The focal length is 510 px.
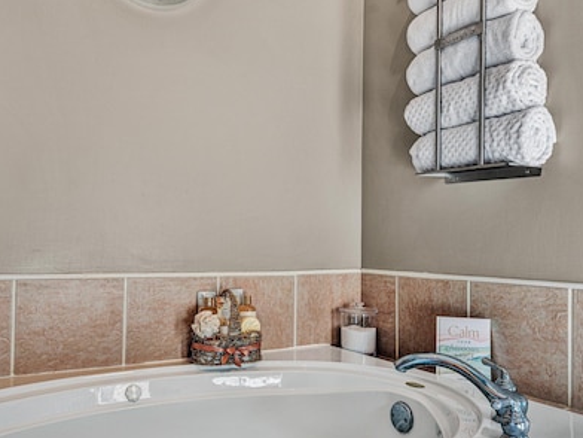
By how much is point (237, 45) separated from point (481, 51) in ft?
2.28

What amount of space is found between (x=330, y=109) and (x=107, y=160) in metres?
0.78

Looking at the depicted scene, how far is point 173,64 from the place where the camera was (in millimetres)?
1438

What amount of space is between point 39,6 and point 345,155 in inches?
40.2

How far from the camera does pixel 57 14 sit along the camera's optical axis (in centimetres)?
127

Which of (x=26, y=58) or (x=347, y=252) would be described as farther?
(x=347, y=252)

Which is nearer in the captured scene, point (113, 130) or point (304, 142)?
point (113, 130)

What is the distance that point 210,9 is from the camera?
1508 mm

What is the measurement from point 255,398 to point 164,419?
0.24 metres

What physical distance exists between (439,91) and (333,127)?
0.46 m

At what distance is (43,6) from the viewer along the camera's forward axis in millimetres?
1259

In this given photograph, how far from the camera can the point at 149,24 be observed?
1.41 meters

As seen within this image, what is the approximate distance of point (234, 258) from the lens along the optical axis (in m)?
1.52

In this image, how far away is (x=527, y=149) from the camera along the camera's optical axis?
1.17 metres

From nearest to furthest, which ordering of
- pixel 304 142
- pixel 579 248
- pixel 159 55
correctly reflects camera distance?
pixel 579 248, pixel 159 55, pixel 304 142

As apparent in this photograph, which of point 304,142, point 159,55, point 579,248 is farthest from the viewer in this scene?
point 304,142

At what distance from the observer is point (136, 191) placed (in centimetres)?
137

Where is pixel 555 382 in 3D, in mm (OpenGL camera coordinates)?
(600, -374, -1190)

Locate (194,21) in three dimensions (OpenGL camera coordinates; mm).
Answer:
(-284, 567, -1477)

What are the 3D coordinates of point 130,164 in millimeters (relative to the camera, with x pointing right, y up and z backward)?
(-440, 147, -1361)

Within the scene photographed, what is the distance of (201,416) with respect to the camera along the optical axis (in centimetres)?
124

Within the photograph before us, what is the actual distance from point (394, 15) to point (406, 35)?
0.17 meters

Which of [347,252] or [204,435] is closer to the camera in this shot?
[204,435]
